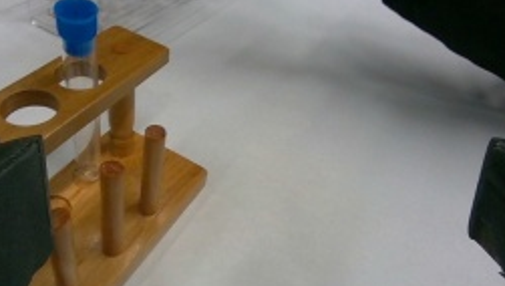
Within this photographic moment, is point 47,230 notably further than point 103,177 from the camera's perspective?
No

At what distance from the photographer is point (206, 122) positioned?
314mm

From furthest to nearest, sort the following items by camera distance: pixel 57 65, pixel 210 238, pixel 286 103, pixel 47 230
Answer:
pixel 286 103 → pixel 210 238 → pixel 57 65 → pixel 47 230

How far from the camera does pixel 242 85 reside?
35.4 centimetres

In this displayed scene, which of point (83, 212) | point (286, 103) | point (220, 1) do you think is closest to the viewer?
point (83, 212)

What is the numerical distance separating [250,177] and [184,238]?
0.06m

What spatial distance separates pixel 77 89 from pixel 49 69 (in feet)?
0.06

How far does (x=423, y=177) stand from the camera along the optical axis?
315mm

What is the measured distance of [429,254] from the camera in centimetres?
26.7

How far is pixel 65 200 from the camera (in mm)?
222

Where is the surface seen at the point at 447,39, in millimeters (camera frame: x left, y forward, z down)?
(-151, 351, -81)

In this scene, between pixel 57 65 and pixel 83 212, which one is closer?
pixel 57 65

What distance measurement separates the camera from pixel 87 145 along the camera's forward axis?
8.50 inches

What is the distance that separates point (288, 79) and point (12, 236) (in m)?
0.32

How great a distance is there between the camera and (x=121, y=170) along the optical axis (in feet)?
0.57

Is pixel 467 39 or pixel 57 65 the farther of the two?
pixel 467 39

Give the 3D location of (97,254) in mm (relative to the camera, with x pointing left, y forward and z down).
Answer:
(75, 206, 54)

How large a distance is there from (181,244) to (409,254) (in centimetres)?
13.3

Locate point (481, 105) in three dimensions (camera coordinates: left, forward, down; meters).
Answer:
(-0.201, 0.399, -0.033)

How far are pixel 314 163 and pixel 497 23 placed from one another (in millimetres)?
166

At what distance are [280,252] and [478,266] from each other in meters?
0.12

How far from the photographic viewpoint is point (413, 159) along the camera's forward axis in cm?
32.8

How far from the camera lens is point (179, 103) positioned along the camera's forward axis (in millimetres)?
323
